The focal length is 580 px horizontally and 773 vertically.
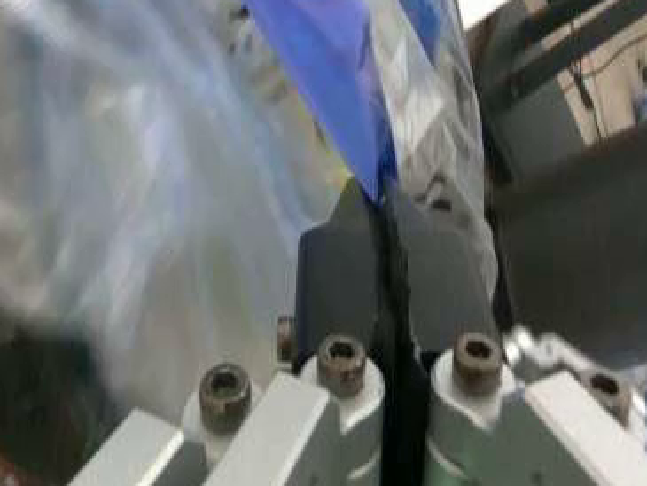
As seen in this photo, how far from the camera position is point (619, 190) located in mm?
673

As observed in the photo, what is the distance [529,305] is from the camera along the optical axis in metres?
0.739

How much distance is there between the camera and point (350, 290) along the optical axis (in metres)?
0.107

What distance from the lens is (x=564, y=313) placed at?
0.719 meters

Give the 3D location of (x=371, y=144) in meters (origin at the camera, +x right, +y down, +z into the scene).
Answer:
(0.011, -0.017, 0.133)

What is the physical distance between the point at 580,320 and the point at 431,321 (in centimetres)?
68.4

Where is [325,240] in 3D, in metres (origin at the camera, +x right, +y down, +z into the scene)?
(0.000, -0.001, 0.119)

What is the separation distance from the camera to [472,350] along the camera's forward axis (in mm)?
94

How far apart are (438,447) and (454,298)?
22 mm

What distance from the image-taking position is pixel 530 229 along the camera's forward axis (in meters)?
0.737

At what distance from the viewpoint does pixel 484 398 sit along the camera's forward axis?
88 millimetres

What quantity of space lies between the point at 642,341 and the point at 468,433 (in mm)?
701

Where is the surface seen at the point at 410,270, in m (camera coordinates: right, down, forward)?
(0.017, 0.004, 0.110)

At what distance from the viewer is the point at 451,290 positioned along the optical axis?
10.7 centimetres

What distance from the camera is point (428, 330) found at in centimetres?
9.9
